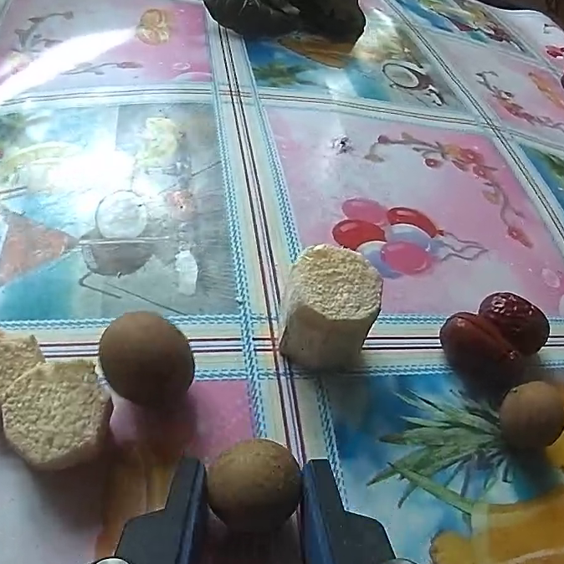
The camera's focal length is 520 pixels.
<question>Suppose the brown round fruit located at (147, 364) slid a tiny bit right within the picture. Would its on-screen distance from the pale crumbly chunk located at (333, 296) grow?</question>
<answer>no</answer>
<question>Seen by the camera, which item is not farther right, the pale crumbly chunk located at (333, 296) or the brown round fruit located at (147, 364)?</question>
<answer>the brown round fruit</answer>
